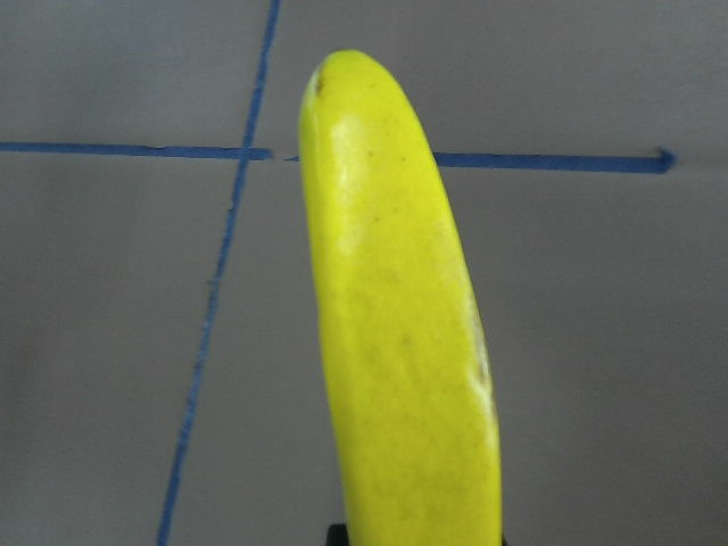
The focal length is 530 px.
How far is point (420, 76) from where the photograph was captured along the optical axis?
38.6 centimetres

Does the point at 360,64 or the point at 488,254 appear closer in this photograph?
the point at 360,64

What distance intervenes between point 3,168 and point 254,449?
1.369ft

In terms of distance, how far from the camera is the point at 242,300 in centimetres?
40.6

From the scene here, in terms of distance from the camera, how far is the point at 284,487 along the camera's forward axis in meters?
0.36

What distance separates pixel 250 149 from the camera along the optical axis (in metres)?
0.43

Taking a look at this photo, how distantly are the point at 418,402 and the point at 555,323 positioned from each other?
0.23 meters

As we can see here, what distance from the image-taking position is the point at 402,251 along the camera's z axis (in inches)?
4.85

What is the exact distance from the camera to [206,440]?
0.39 m

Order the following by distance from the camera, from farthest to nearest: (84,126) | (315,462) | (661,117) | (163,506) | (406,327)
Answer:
(84,126) > (163,506) > (315,462) > (661,117) > (406,327)

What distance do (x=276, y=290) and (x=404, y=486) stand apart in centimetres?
29.7

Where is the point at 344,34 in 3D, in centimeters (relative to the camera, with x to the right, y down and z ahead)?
(-1.7, -18.8, 41.9)

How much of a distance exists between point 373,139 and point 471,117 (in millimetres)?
250

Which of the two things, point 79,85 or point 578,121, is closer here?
point 578,121

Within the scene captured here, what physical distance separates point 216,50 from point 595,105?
12.64 inches

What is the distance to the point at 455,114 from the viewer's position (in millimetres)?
370

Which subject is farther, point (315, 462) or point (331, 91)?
point (315, 462)

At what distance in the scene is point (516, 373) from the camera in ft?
1.06

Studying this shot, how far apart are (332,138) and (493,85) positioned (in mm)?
262

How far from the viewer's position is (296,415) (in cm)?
37.1

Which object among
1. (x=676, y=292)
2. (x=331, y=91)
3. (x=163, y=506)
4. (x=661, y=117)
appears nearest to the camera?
(x=331, y=91)

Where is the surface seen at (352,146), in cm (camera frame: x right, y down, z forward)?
(-0.3, -3.2, 13.5)

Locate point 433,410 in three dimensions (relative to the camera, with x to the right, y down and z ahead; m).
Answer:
(0.015, 0.030, 0.113)
